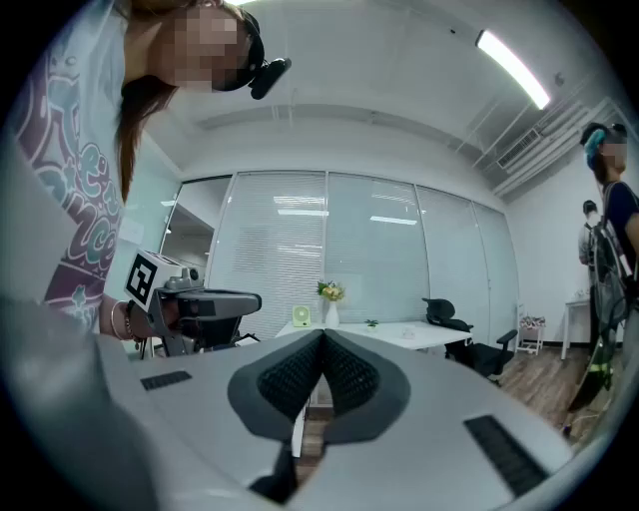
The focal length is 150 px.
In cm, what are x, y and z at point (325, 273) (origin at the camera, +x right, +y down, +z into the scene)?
(3.5, 16.8, 134.9)

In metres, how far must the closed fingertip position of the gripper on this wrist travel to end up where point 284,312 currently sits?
1.27

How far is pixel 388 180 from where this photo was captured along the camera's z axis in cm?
164.2

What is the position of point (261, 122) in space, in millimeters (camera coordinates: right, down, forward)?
(-970, -2118, 1834)

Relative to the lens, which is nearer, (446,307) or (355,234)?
(446,307)

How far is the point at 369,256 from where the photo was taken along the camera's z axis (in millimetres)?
1402

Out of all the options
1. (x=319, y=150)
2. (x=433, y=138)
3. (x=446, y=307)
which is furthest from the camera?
(x=433, y=138)

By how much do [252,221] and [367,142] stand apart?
188.1 cm

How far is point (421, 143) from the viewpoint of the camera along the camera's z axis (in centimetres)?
189.5

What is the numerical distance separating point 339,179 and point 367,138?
3.170 feet

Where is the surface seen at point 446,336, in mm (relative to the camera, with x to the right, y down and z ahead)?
(779, 510, 714)

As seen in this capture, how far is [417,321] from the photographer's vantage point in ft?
4.08

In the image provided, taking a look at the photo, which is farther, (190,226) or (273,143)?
(273,143)

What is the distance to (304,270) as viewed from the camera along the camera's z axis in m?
1.35

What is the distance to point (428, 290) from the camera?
134.4cm

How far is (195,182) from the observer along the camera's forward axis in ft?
5.22

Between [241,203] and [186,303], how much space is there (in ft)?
5.50

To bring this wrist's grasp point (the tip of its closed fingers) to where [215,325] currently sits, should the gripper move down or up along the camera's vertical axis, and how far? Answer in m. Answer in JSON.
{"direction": "down", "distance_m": 0.040}

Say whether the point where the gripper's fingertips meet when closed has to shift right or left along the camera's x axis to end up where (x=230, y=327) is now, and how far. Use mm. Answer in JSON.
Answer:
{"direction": "left", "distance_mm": 115}

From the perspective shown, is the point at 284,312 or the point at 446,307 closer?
the point at 446,307

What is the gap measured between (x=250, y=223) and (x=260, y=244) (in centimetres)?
26.8

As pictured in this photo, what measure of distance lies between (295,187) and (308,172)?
253 millimetres

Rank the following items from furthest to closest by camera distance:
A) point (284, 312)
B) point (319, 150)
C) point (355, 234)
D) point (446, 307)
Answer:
point (319, 150)
point (355, 234)
point (284, 312)
point (446, 307)

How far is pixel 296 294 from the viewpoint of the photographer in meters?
1.29

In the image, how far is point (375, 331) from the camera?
964 millimetres

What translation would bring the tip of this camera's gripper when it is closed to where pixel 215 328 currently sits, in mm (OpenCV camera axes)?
(-136, 45, 58)

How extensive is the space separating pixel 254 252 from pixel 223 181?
1.13 m
